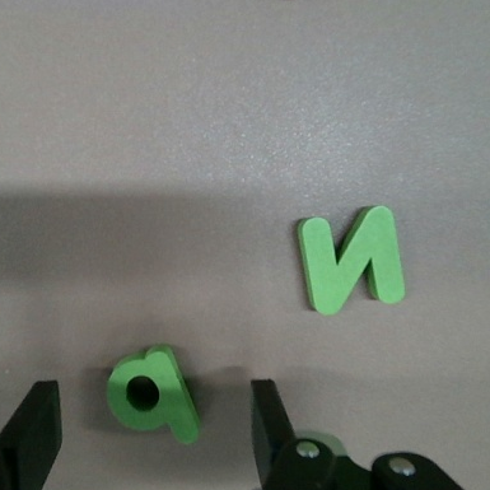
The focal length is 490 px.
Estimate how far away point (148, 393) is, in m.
0.165
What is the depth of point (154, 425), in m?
0.158
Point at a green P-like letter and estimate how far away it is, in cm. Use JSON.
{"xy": [149, 396], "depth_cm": 16.5}
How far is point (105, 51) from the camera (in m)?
0.157
